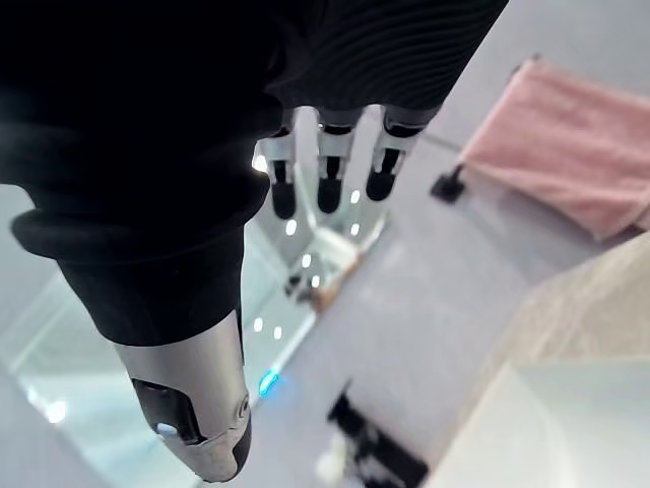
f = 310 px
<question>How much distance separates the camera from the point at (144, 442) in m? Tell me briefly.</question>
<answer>About 0.582 metres.</answer>
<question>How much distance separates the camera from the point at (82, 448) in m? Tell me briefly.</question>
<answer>About 0.583 metres.</answer>
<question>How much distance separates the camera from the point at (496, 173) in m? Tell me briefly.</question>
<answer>About 0.584 metres.</answer>
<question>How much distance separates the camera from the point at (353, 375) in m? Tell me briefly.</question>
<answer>About 0.572 metres.</answer>
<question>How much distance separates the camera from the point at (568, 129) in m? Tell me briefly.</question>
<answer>About 0.554 metres.</answer>
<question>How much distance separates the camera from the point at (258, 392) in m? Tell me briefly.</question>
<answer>About 0.594 metres.</answer>
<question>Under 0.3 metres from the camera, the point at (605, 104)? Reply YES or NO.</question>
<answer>NO.</answer>
